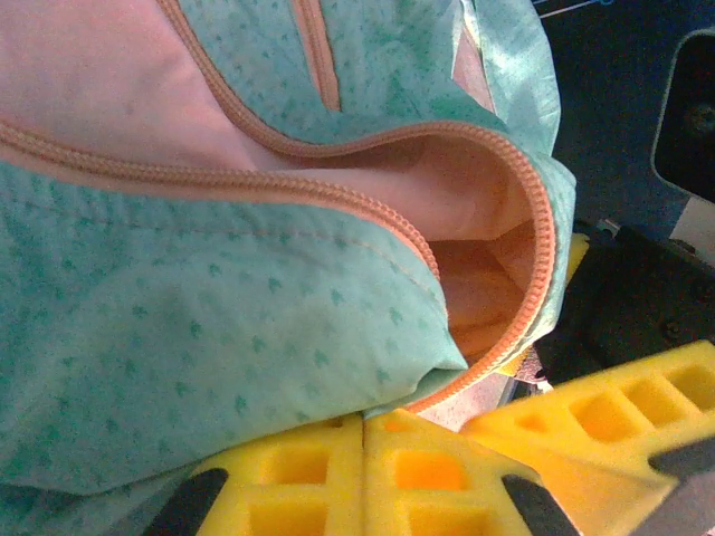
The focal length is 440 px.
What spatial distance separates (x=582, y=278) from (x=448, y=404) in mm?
156

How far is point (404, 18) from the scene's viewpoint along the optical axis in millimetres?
210

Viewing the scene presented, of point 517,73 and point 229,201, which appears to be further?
point 517,73

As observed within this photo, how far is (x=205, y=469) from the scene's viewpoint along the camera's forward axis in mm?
65

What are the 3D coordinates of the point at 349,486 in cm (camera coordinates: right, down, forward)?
(-0.1, 3.1, 6.1)

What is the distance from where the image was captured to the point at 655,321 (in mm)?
133

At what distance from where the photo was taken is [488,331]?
0.428ft

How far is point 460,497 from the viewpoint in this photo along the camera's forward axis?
0.193 ft

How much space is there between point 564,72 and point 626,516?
2.008 ft

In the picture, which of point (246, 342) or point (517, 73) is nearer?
point (246, 342)

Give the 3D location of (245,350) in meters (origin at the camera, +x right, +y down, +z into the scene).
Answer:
(-0.019, 0.014, 0.072)

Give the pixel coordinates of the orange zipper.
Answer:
(544, 223)

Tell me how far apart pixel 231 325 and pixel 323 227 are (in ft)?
0.077

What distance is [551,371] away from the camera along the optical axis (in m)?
0.169

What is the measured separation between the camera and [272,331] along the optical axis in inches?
2.86

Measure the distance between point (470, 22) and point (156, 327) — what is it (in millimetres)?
351

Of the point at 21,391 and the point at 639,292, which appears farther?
the point at 639,292

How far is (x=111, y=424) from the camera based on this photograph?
0.075 metres
